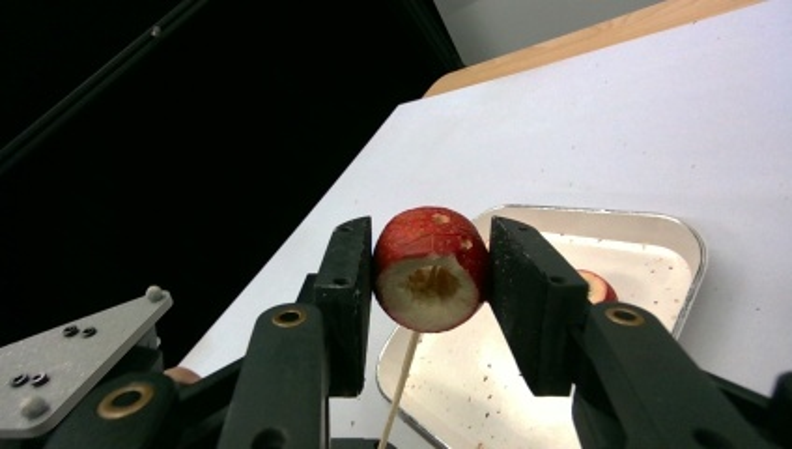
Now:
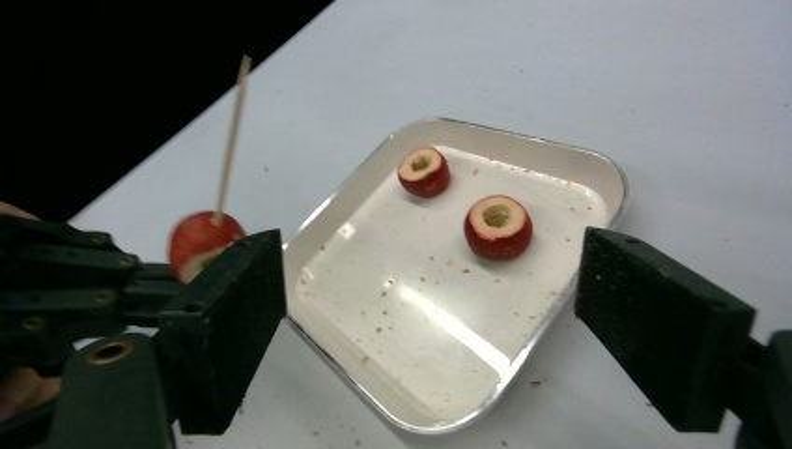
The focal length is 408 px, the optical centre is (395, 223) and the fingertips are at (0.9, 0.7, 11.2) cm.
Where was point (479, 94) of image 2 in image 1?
[537, 175]
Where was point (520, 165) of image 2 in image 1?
[592, 236]
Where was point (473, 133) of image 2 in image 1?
[539, 214]
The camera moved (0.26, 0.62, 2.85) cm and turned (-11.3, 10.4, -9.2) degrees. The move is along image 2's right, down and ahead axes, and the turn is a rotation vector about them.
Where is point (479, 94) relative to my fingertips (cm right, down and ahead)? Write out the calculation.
Same point in image 1: (537, 175)
Lens distortion: small
With the camera's turn undone = (537, 175) rotated by (11.3, -10.4, 9.2) degrees = (474, 113)
Parallax in y = 113 - 94 = 19 px
Pixels from centre = 113 - 223 = -110 px
Depth = (focal length × move down - pixels from centre × move ahead) / parallax = (408 × 0.62 - (-110) × 2.85) / 19 = (252.96 - (-313.5)) / 19 = 566.46 / 19 = 29.8 cm
Right of the camera = (x - centre x) × depth / focal length = (479 - 395) × 29.8 / 408 = 6.1 cm
Down from the camera = (y - centre y) × depth / focal length = (94 - 223) × 29.8 / 408 = -9.4 cm
Offset = (right, down, depth) - fingertips = (6.1, -9.4, 29.8) - (0.9, 0.7, 11.2) = (5.2, -10.1, 18.6) cm
Would the fingertips close on that exact spot? no
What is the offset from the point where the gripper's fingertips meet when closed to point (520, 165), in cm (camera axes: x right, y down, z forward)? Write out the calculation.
Same point in image 1: (592, 236)
Lens distortion: small
With the camera's turn undone = (592, 236) rotated by (11.3, -10.4, 9.2) degrees = (510, 181)
Parallax in y = 181 - 165 = 16 px
Pixels from centre = 181 - 223 = -42 px
Depth = (focal length × move down - pixels from centre × move ahead) / parallax = (408 × 0.62 - (-42) × 2.85) / 16 = (252.96 - (-119.7)) / 16 = 372.66 / 16 = 23.3 cm
Right of the camera = (x - centre x) × depth / focal length = (520 - 395) × 23.3 / 408 = 7.1 cm
Down from the camera = (y - centre y) × depth / focal length = (165 - 223) × 23.3 / 408 = -3.3 cm
Offset = (right, down, depth) - fingertips = (7.1, -3.3, 23.3) - (0.9, 0.7, 11.2) = (6.2, -4.0, 12.1) cm
Would the fingertips close on that exact spot? no
